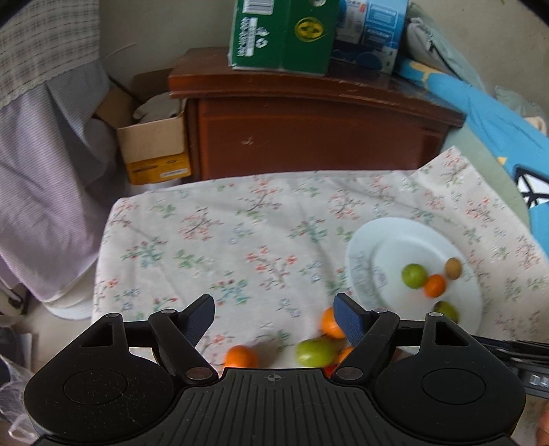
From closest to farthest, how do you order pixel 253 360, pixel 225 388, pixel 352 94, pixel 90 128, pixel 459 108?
pixel 225 388, pixel 253 360, pixel 352 94, pixel 90 128, pixel 459 108

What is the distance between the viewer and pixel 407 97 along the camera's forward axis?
298 millimetres

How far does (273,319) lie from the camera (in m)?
0.24

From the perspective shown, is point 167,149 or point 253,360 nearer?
point 253,360

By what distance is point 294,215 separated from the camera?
33.8cm

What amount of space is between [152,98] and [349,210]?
526mm

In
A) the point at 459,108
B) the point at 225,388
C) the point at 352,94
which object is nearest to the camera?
the point at 225,388

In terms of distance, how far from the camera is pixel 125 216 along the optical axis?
11.74 inches

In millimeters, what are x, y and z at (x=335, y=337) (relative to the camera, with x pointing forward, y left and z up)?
(224, -57, -94)

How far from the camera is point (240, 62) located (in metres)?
0.24

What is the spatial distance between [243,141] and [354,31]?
387 millimetres

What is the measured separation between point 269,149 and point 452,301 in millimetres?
321

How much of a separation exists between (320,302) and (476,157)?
395 mm

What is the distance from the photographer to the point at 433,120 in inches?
13.96

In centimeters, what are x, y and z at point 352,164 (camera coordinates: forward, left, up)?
(40.2, -12.9, 12.1)

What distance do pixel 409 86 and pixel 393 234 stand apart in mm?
298

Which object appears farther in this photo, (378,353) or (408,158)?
(408,158)

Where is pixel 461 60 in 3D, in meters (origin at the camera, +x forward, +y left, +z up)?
(0.337, -0.398, 0.378)

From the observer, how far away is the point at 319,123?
32.6cm

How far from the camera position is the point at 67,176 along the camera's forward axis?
30.4cm

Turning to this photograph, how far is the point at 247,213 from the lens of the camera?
32.9cm

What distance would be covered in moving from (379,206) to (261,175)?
0.18 metres
